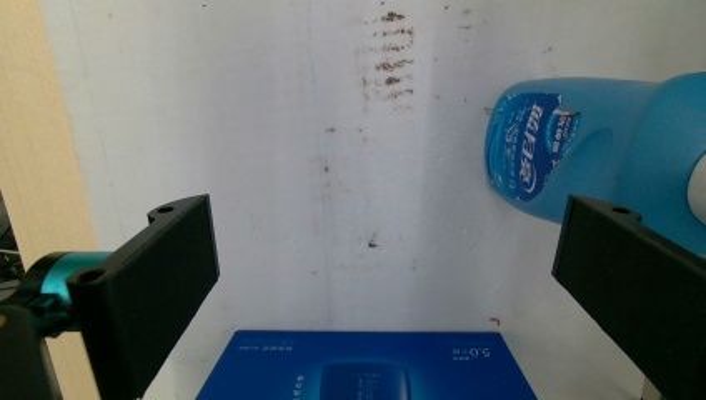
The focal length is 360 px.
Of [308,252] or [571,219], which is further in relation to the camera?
[308,252]

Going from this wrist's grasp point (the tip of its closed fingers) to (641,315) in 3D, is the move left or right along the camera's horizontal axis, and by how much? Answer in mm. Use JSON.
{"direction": "right", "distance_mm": 50}

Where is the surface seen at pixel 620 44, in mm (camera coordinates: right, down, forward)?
(199, -116, 268)

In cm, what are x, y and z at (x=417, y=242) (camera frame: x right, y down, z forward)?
(5.5, 3.6, 31.1)

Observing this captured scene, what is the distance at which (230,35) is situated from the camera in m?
0.272

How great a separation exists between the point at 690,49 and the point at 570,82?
0.159 m

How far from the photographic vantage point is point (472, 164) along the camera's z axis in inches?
11.53

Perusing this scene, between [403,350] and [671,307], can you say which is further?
[403,350]

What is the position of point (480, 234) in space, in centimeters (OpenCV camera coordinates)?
(10.8, 2.9, 30.8)

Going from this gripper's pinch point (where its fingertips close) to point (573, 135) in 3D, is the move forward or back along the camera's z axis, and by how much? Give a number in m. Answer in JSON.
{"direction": "forward", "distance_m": 0.058}

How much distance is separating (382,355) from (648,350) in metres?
0.250

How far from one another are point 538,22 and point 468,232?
16.9 cm

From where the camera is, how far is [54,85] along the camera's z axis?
11.96 inches

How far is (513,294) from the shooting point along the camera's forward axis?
1.055ft

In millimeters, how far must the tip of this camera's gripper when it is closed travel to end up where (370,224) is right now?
195

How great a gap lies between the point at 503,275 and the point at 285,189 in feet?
0.669

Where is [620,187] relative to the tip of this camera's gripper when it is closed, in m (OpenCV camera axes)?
(0.092, -0.012, 0.023)

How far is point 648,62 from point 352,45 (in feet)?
0.735

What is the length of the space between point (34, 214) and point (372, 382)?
1.121 ft

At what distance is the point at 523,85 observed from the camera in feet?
0.797

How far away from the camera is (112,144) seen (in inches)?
11.64

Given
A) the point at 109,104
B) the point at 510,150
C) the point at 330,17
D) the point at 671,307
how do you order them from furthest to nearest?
the point at 109,104 → the point at 330,17 → the point at 510,150 → the point at 671,307

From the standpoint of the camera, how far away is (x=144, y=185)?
304mm

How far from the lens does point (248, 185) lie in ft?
0.989

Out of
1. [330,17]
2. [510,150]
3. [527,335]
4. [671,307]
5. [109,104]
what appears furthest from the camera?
[527,335]

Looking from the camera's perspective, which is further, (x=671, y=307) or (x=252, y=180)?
(x=252, y=180)

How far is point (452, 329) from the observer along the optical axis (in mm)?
332
